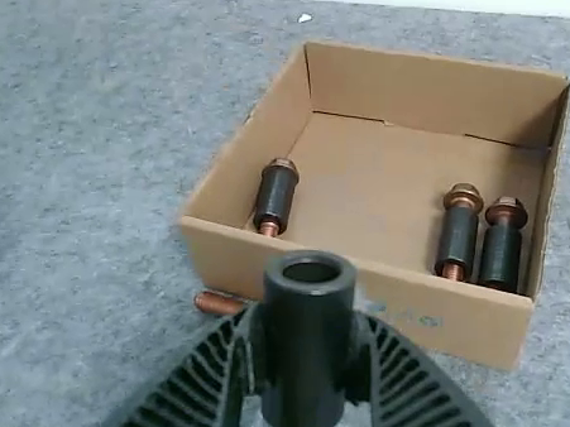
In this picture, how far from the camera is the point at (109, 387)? It's about 26 cm away.
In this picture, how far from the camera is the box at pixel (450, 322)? It's about 23 cm away.
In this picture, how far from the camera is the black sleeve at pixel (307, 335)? It's about 11 cm away.
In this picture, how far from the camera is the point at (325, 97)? It's about 36 cm away.
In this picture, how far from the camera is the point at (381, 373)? It's about 10 cm away.
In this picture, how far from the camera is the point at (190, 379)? It's about 10 cm away.
